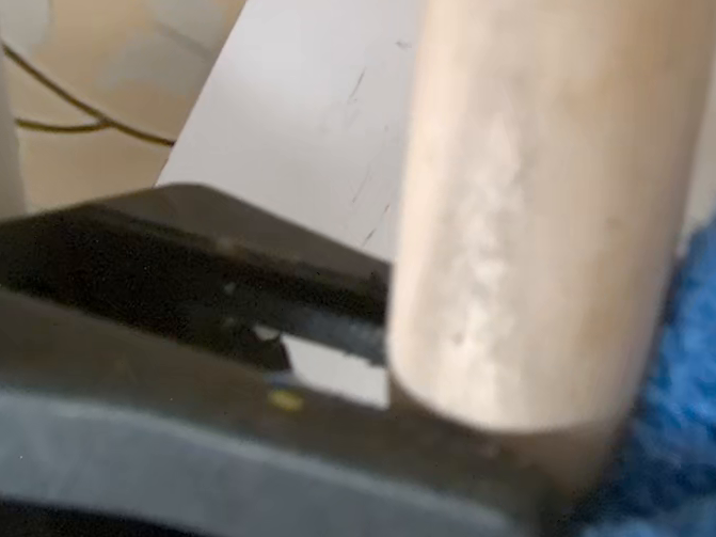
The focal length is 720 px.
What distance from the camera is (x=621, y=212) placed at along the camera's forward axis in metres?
0.051

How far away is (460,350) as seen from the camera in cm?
5.7

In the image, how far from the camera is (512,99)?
0.169ft

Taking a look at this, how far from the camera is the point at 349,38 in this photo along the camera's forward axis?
406 millimetres

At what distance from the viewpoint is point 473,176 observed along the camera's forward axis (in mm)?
54

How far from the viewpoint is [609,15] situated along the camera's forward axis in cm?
4.8

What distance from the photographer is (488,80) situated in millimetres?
52
